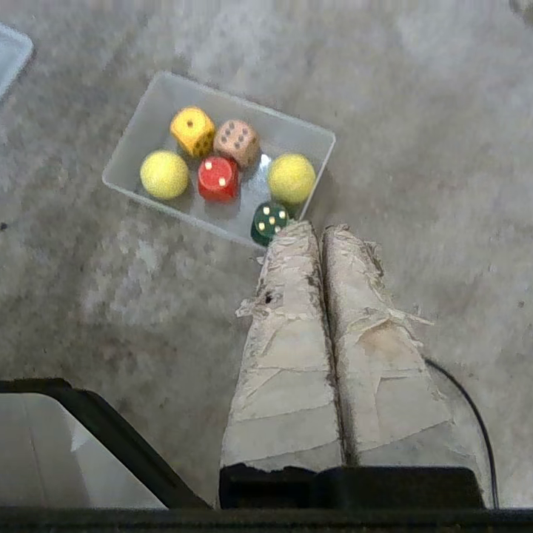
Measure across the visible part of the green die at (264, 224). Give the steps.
Real span: about 5.8 cm
Opposite edges: (252, 237), (283, 205)
Span in the image = sqrt((283 - 252)^2 + (237 - 205)^2) = 45 px
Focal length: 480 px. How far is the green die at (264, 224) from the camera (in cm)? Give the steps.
Depth = focal length * real span / span in the image = 480 * 5.8 / 45 = 61.9 cm
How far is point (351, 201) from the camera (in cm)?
66.9
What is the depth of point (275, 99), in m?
0.709
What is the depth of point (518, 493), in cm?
58.6
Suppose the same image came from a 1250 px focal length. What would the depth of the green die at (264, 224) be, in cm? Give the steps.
Depth = focal length * real span / span in the image = 1250 * 5.8 / 45 = 161.1 cm
